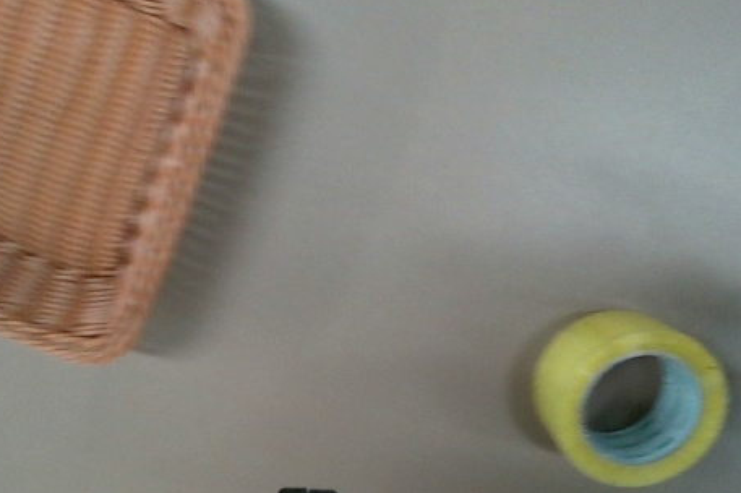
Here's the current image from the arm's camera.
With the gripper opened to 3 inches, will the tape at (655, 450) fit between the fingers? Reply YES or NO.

NO

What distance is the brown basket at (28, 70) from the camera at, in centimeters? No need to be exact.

Roughly 39 centimeters from the viewpoint.

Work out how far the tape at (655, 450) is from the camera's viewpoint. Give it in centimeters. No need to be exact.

I'd estimate 42 centimeters.

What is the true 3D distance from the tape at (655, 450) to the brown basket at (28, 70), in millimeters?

I get 476 millimeters.

